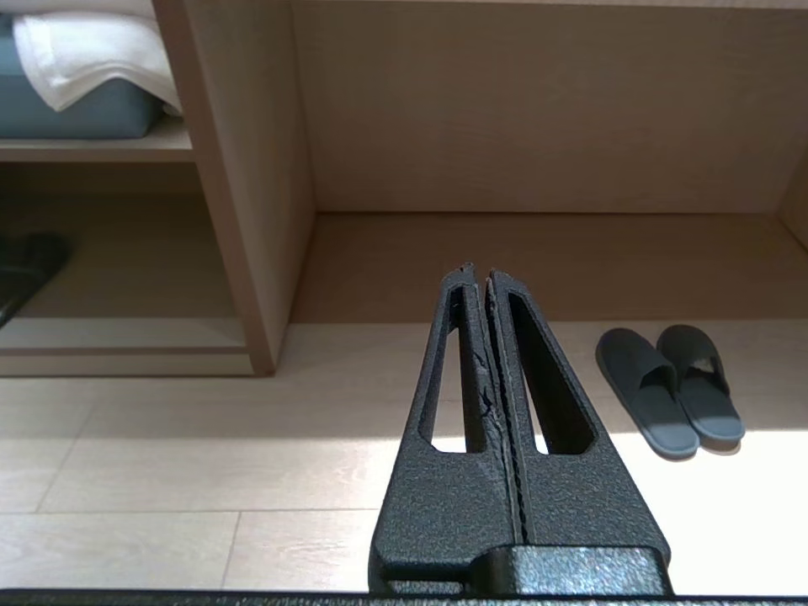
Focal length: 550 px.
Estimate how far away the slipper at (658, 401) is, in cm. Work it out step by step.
Real size ≈ 26.0 cm
Endpoints: (611, 330), (693, 454)
Size in pixels = √((693 − 611)² + (454 − 330)²) = 149 px
Distance = focal length × real size ÷ size in pixels = 550 × 26.0 ÷ 149 = 96.0 cm
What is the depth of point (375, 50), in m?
1.110
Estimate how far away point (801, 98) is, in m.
1.195
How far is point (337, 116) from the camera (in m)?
1.195
